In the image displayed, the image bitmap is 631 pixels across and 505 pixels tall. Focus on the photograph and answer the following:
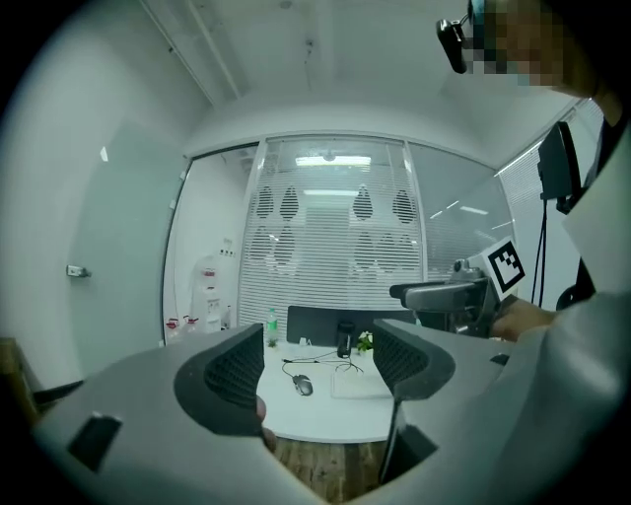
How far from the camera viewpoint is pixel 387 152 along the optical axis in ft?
3.373

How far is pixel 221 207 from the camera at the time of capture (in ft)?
5.830

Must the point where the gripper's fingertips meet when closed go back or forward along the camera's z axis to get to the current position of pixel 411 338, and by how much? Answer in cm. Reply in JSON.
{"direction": "back", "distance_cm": 5.5}

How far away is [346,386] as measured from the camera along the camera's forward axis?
0.470 meters

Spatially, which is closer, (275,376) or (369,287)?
(275,376)

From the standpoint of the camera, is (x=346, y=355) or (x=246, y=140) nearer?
(x=346, y=355)

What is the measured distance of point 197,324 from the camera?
1.444 m

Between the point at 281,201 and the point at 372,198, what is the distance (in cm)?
66.1

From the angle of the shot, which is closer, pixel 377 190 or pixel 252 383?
pixel 252 383

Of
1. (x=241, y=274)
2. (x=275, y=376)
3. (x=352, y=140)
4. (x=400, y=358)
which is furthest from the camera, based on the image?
(x=352, y=140)

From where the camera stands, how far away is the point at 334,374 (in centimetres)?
55.1

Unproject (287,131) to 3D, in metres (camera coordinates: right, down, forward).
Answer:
(-0.246, -1.056, 1.084)

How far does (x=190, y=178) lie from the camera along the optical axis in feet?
4.021

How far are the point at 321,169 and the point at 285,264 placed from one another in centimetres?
77.1

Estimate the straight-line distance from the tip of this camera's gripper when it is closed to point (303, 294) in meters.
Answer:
0.838

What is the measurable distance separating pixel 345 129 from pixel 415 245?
3.589 ft

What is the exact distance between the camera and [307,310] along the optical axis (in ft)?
2.743

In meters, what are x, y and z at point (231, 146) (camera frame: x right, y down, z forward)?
(-0.800, -1.005, 1.128)

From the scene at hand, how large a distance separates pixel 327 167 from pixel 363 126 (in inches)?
21.43

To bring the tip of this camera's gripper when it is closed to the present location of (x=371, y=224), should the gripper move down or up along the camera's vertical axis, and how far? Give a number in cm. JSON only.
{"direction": "up", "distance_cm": 24.3}

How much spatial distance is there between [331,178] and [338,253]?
576 millimetres

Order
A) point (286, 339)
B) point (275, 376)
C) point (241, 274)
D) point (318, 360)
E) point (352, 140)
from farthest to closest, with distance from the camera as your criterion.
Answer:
point (352, 140) > point (241, 274) > point (286, 339) > point (318, 360) > point (275, 376)

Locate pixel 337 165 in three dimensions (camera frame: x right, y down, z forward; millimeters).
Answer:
(172, -675, 1053)

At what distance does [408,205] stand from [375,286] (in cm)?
64.1

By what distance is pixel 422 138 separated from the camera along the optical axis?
38.75 inches

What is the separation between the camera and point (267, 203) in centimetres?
105.4

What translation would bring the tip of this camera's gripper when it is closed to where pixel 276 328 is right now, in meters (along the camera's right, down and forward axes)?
(-0.230, 0.386, 0.670)
